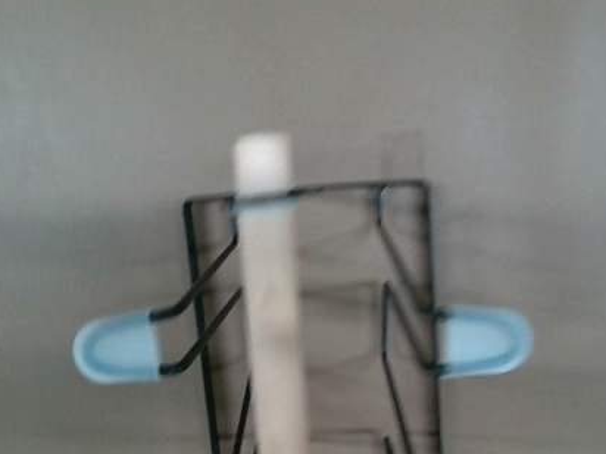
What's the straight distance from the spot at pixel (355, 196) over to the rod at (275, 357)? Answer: The distance from the spot at pixel (355, 196) to the rod at (275, 357) is 173 mm.
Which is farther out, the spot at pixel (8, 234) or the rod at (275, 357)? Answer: In terms of distance to the camera, between the spot at pixel (8, 234) and the rod at (275, 357) the larger belongs to the spot at pixel (8, 234).
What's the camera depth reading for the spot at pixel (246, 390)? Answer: The distance between the lens and the spot at pixel (246, 390) is 325 mm.
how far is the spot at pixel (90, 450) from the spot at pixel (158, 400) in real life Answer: The distance of the spot at pixel (158, 400) from the spot at pixel (90, 450) is about 54 mm.
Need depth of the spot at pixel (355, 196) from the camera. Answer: The photo places the spot at pixel (355, 196) at a depth of 312 mm.
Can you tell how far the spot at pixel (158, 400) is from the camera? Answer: In camera coordinates, the spot at pixel (158, 400) has a depth of 329 mm.
